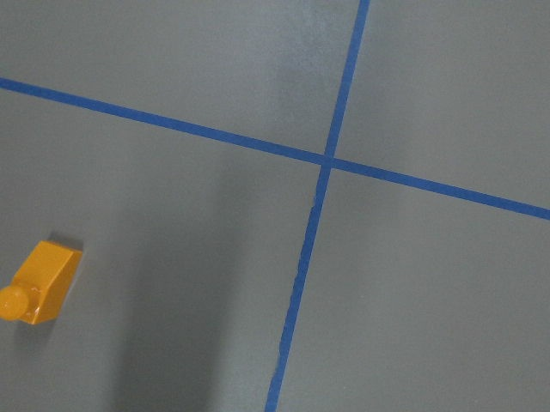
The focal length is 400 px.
The camera depth at point column 421, row 186 is 15.1 inches.
The z-distance from the camera to point column 113, row 183 is 14.6 inches.
Point column 21, row 202 lies at roughly 14.4 inches from the camera.
In camera coordinates, point column 432, row 347 has a depth of 14.5 inches.
The straight-line distance between point column 88, row 339 and point column 446, row 130 is 15.3 inches.
Relative to the camera, point column 88, row 339 sits at a depth of 14.0 inches.
Looking through the camera, point column 446, row 130 is about 15.4 inches away.
Point column 229, row 91 lies at roughly 15.2 inches from the camera.
